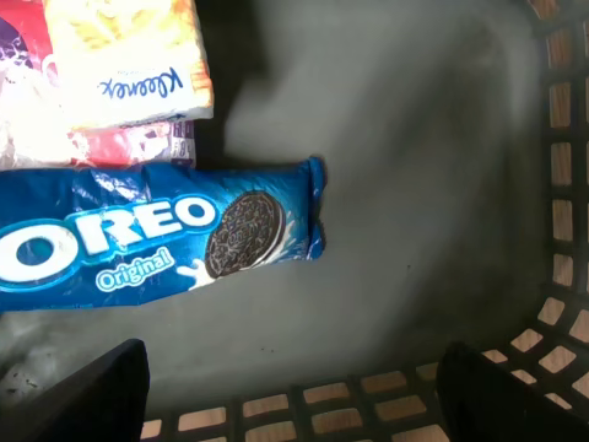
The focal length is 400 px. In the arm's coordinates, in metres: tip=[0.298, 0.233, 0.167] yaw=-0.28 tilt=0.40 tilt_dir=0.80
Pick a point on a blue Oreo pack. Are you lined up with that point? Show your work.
Blue Oreo pack: pixel (52, 238)
Where the gripper would land: (248, 267)
Error right in the image ≈ -0.077 m
Error up in the image ≈ 0.019 m
Image right, in the arm's axes = (cos(yaw), sin(yaw)) = (cos(-0.28), sin(-0.28)) = (0.961, -0.276)
Image up, in the arm's axes = (-sin(yaw), cos(yaw)) = (0.276, 0.961)
Move = error right × image right + error up × image up = -0.077 × (0.961, -0.276) + 0.019 × (0.276, 0.961) = (-0.069, 0.040) m
Goal = tip + move = (0.298, 0.233) + (-0.069, 0.040) = (0.229, 0.273) m
Length of the move = √((-0.069)² + 0.040²) = 0.080 m
Lined up (within 0.02 m)? 0.080 ≥ 0.02, so no
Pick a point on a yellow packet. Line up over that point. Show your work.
Yellow packet: pixel (125, 42)
Where the gripper would land: (248, 267)
Error right in the image ≈ -0.046 m
Error up in the image ≈ 0.091 m
Image right, in the arm's axes = (cos(yaw), sin(yaw)) = (cos(-0.28), sin(-0.28)) = (0.961, -0.276)
Image up, in the arm's axes = (-sin(yaw), cos(yaw)) = (0.276, 0.961)
Move = error right × image right + error up × image up = -0.046 × (0.961, -0.276) + 0.091 × (0.276, 0.961) = (-0.019, 0.100) m
Goal = tip + move = (0.298, 0.233) + (-0.019, 0.100) = (0.279, 0.333) m
Length of the move = √((-0.019)² + 0.100²) = 0.102 m
Already lined up (within 0.02 m)? 0.102 ≥ 0.02, so no
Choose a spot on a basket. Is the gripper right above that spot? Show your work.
Basket: pixel (554, 286)
Where the gripper would land: (248, 267)
Error right in the image ≈ 0.202 m
Error up in the image ≈ -0.025 m
Image right, in the arm's axes = (cos(yaw), sin(yaw)) = (cos(-0.28), sin(-0.28)) = (0.961, -0.276)
Image up, in the arm's axes = (-sin(yaw), cos(yaw)) = (0.276, 0.961)
Move = error right × image right + error up × image up = 0.202 × (0.961, -0.276) + (-0.025) × (0.276, 0.961) = (0.187, -0.080) m
Goal = tip + move = (0.298, 0.233) + (0.187, -0.080) = (0.485, 0.153) m
Length of the move = √(0.187² + (-0.080)²) = 0.203 m
Lined up (within 0.02 m)? 0.203 ≥ 0.02, so no
